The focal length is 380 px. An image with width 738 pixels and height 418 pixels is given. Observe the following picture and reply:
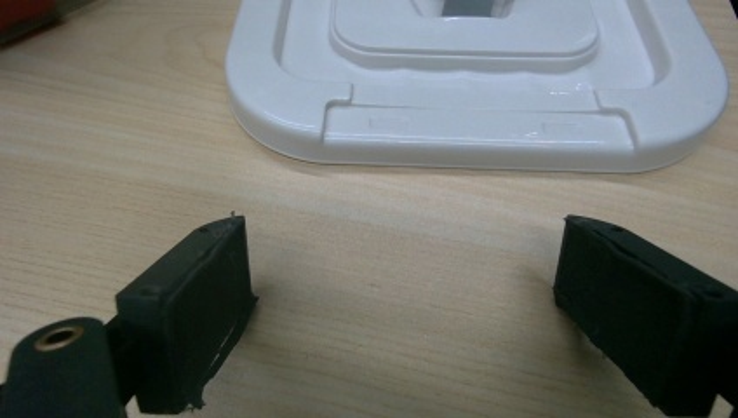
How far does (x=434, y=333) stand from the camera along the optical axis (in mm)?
96

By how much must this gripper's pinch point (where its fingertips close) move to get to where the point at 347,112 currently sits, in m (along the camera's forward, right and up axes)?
(0.005, -0.015, 0.036)

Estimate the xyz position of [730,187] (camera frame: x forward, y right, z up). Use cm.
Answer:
(11.6, 11.2, 0.7)

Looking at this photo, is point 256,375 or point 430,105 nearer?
point 256,375

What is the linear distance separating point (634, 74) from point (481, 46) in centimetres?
5.5

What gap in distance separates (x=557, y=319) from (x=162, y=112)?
0.468 feet

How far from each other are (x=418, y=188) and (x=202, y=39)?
110mm

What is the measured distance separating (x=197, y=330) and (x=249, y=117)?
0.077m

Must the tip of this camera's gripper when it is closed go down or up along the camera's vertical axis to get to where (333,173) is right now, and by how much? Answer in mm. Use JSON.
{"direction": "up", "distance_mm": 18}

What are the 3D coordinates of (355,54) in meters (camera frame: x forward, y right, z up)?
(0.133, -0.004, 0.054)

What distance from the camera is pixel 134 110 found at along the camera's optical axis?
0.442ft

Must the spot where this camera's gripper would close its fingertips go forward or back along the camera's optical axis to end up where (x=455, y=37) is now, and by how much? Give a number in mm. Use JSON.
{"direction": "forward", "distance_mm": 21}

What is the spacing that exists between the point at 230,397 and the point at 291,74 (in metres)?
0.095

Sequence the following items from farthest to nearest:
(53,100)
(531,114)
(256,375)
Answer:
(53,100) → (531,114) → (256,375)

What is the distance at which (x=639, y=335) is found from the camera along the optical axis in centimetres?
6.6

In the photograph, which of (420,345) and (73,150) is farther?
(73,150)

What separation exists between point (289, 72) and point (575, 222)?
10.3 centimetres

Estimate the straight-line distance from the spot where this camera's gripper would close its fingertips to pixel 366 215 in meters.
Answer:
0.011

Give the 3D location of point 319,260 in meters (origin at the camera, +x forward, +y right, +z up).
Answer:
(0.106, -0.014, -0.014)

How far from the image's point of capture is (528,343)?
95 mm

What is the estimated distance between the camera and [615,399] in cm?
8.8

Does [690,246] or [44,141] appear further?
[44,141]

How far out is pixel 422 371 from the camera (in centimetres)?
9.2

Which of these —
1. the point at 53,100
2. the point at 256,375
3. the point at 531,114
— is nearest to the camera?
the point at 256,375

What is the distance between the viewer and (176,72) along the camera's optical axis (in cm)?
14.4

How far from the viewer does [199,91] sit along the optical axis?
13.9 cm

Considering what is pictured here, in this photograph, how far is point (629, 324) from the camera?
6.8 centimetres
